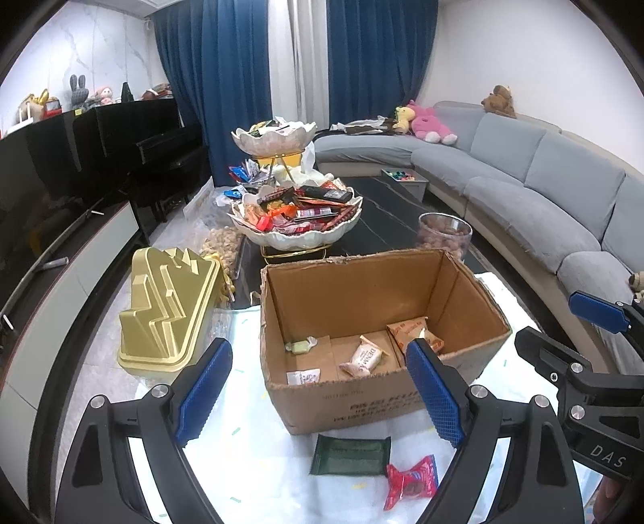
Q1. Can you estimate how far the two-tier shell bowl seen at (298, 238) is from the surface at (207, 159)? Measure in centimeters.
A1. Somewhere around 228.8 cm.

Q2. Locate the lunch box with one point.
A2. I can't tell, because I don't see any lunch box.

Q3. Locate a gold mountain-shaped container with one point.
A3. (169, 310)

